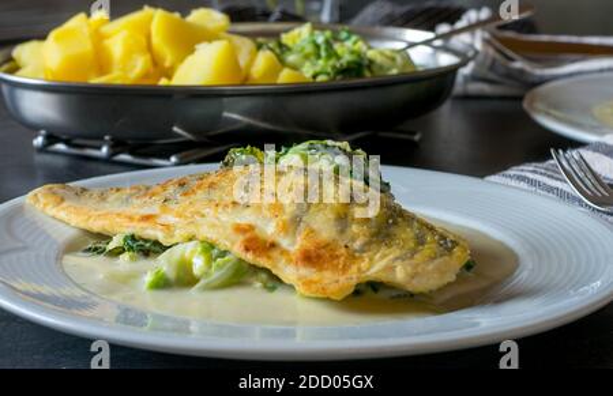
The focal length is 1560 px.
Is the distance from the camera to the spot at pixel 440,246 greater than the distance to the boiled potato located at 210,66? No
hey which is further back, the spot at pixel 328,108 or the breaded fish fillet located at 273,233 The spot at pixel 328,108.
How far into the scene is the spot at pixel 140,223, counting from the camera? Approximately 28.6 inches.
